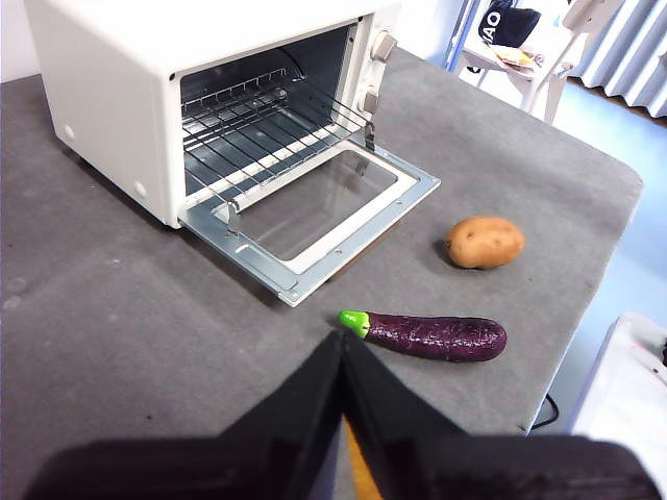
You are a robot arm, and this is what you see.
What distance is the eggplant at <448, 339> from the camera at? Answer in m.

0.460 meters

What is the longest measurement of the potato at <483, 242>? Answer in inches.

3.6 inches

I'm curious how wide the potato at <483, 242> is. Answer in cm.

6.2 centimeters

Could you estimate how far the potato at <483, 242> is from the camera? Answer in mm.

543 millimeters

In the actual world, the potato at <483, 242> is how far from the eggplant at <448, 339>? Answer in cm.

14.0 centimeters

